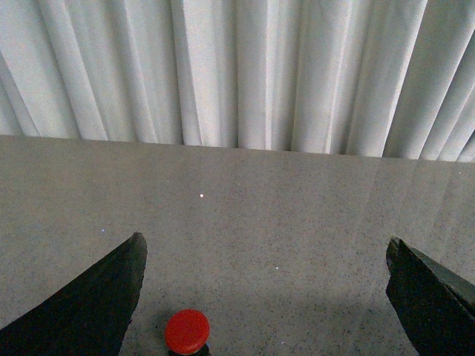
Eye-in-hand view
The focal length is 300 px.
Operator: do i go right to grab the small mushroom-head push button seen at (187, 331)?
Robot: No.
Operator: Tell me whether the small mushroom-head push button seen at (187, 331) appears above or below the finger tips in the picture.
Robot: Below.
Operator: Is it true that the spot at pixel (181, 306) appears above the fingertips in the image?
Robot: No.
